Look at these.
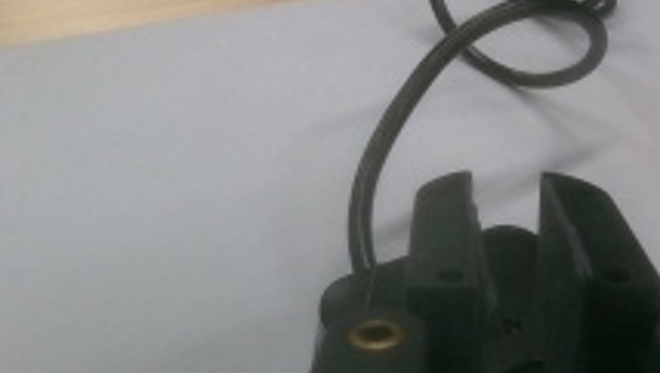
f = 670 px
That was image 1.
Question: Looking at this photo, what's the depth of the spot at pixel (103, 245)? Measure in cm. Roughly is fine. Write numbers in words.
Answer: twenty-two centimetres

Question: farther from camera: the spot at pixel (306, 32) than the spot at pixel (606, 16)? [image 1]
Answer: no

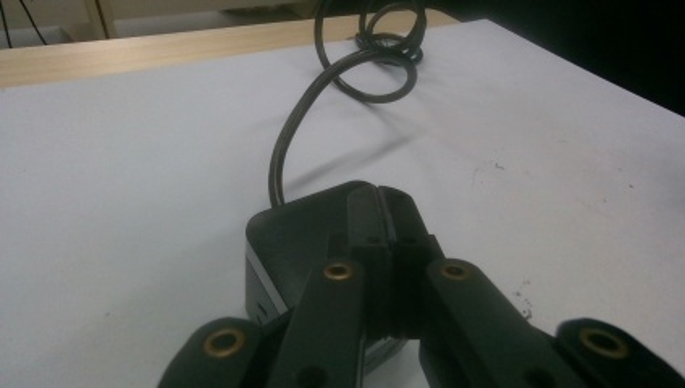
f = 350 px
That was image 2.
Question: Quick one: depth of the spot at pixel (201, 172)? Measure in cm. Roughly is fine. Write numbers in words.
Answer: twenty-one centimetres

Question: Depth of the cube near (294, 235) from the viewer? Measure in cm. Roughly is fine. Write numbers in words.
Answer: twelve centimetres

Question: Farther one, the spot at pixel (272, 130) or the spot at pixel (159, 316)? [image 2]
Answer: the spot at pixel (272, 130)

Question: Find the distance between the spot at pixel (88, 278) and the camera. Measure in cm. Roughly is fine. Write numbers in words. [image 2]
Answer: sixteen centimetres

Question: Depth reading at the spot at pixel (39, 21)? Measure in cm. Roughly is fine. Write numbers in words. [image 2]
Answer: one hundred two centimetres

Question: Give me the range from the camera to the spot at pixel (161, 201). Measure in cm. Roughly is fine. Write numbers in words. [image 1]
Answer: twenty-four centimetres

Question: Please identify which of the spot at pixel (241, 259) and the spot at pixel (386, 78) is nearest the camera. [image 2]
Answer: the spot at pixel (241, 259)

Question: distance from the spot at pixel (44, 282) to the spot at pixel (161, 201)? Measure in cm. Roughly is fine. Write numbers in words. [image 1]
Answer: four centimetres

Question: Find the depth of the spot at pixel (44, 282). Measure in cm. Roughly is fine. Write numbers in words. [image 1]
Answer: twenty-one centimetres

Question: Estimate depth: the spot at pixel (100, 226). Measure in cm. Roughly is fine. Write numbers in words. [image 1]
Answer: twenty-three centimetres

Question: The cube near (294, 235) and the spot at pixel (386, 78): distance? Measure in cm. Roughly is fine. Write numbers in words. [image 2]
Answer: twenty-six centimetres

